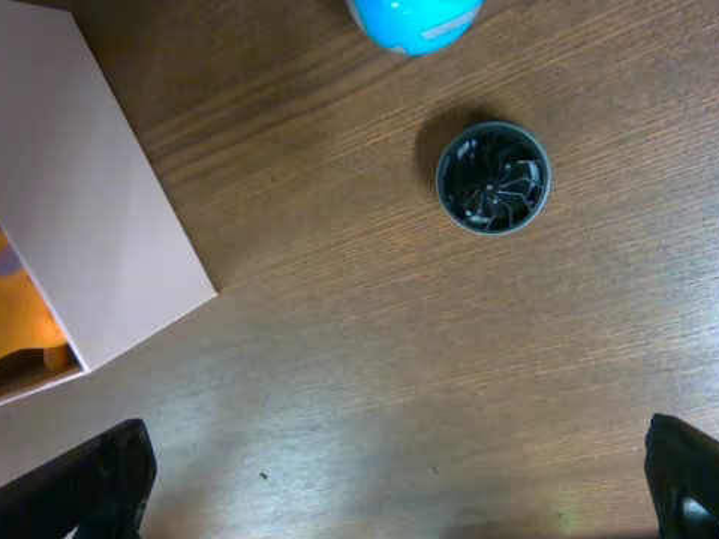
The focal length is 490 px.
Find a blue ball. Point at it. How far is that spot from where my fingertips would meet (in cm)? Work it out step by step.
Where the fingertips would meet: pixel (385, 446), depth ≈ 9.5 cm
Blue ball: pixel (412, 27), depth ≈ 19.5 cm
Ahead = object depth − fingertip depth = 19.5 − 9.5 = 10.0 cm
Right of the fingertips ≈ 1.1 cm
Down from the fingertips ≈ -13.2 cm
Distance = √(ahead² + right² + down²) = √(10.0² + 1.1² + (-13.2)²) = 16.6 cm
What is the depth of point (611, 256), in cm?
24.8
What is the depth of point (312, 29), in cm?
25.2
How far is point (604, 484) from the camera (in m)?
0.29
